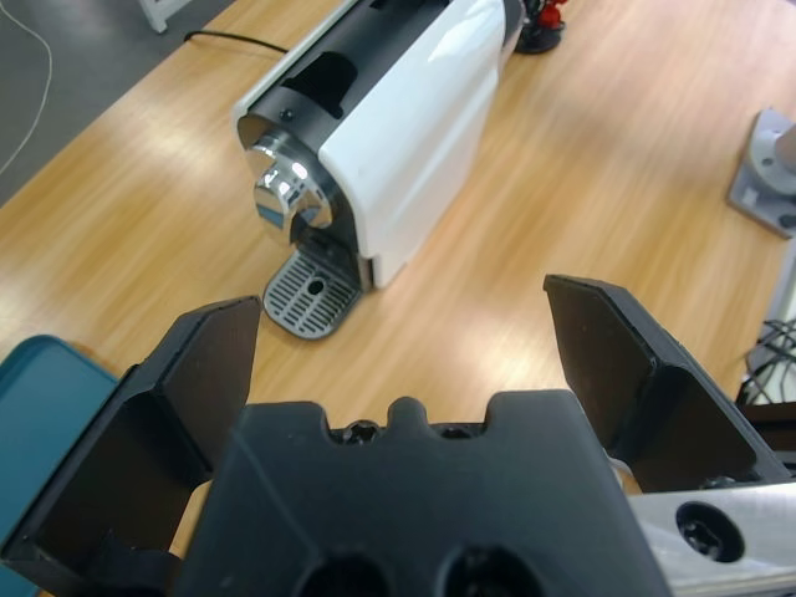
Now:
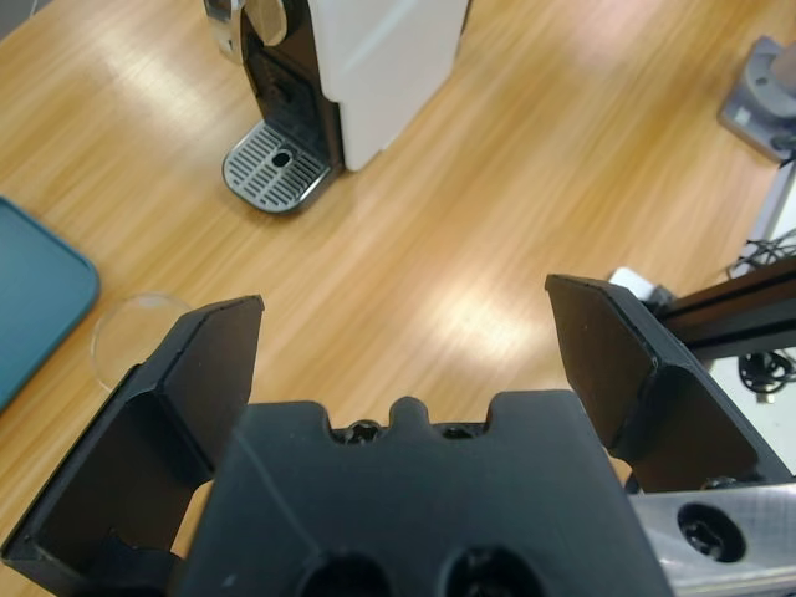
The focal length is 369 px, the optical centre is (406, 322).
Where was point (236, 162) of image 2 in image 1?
[276, 293]
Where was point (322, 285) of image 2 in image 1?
[359, 401]
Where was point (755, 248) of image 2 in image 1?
[771, 329]
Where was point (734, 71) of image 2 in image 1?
[737, 154]
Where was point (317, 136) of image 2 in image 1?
[351, 270]
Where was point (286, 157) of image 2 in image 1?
[320, 284]
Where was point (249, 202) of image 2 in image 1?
[289, 331]
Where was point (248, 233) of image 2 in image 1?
[287, 353]
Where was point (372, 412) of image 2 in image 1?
hidden
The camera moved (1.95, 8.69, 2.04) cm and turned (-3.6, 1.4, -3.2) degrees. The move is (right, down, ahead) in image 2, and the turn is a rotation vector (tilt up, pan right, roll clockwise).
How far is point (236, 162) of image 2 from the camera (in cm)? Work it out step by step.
In image 1: (276, 293)
Lens distortion: small
Corrected for the turn = (276, 293) rotated by (3.6, -1.4, 3.2) degrees = (267, 262)
Disparity in y = 262 − 162 = 100 px
Pixels from centre = 262 − 322 = -60 px
Depth = (focal length × move down − pixels from centre × move ahead) / disparity = (369 × 8.69 − (-60) × 2.04) / 100 = (3206.61 − (-122.4)) / 100 = 3329.01 / 100 = 33.3 cm
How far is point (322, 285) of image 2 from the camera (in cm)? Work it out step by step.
In image 1: (359, 401)
Lens distortion: small
Corrected for the turn = (359, 401) rotated by (3.6, -1.4, 3.2) degrees = (347, 374)
Disparity in y = 374 − 285 = 89 px
Pixels from centre = 374 − 322 = 52 px
Depth = (focal length × move down − pixels from centre × move ahead) / disparity = (369 × 8.69 − 52 × 2.04) / 89 = (3206.61 − 106.08) / 89 = 3100.53 / 89 = 34.8 cm
